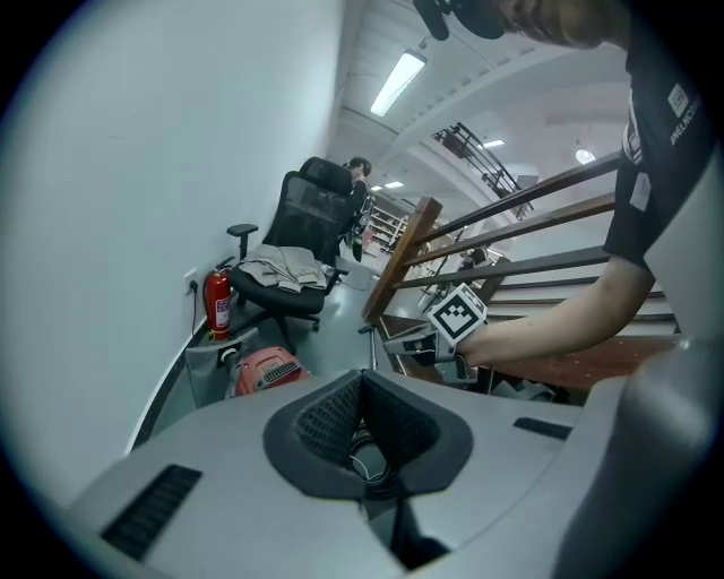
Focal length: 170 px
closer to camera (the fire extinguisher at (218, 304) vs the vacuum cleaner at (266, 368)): the vacuum cleaner
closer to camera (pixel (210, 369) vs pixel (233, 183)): pixel (210, 369)
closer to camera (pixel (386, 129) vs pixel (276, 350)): pixel (276, 350)
